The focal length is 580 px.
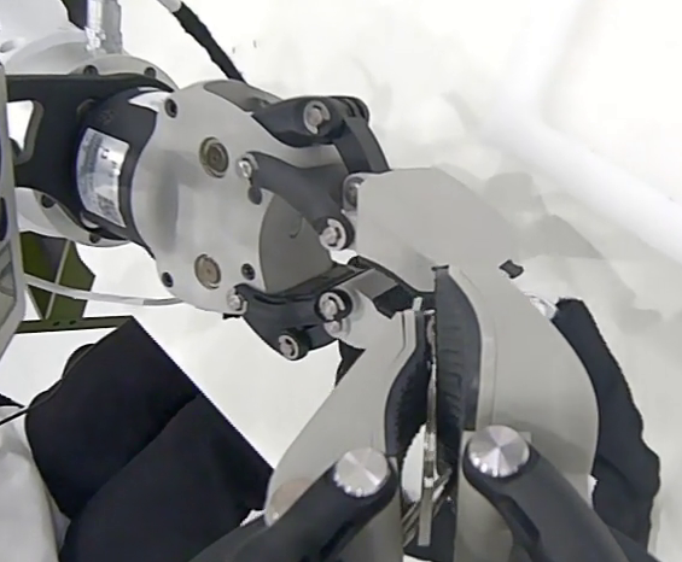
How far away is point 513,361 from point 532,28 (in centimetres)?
16.3

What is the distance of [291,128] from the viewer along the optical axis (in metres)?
0.175

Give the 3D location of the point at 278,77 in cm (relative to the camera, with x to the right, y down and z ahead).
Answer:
(-4.0, -12.7, 38.4)

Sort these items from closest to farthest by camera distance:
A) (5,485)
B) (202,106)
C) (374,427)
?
1. (374,427)
2. (202,106)
3. (5,485)

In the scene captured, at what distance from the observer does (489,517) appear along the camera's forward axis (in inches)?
3.18

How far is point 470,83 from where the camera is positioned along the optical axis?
0.917 feet

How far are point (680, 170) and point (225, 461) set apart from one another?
22.04 inches

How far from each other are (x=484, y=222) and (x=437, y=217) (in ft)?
0.052

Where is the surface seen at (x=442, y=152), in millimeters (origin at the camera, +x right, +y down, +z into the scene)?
(49, -65, 293)

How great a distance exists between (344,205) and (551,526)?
4.53 inches

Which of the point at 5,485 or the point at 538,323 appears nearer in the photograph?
the point at 538,323

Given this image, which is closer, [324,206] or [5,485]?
[324,206]

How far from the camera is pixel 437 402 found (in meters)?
0.116

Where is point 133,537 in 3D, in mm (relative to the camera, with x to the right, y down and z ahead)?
(-234, 289, 675)

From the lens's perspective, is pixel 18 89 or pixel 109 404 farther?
pixel 109 404

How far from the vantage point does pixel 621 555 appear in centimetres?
6.6

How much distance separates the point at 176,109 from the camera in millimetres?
192

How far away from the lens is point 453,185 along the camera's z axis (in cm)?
17.2

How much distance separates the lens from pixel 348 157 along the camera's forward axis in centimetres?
17.7

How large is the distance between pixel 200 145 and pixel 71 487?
72.5 cm

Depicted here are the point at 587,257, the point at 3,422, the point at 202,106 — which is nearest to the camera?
the point at 202,106

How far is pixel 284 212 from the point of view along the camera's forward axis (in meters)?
0.187

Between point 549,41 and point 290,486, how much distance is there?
0.617ft
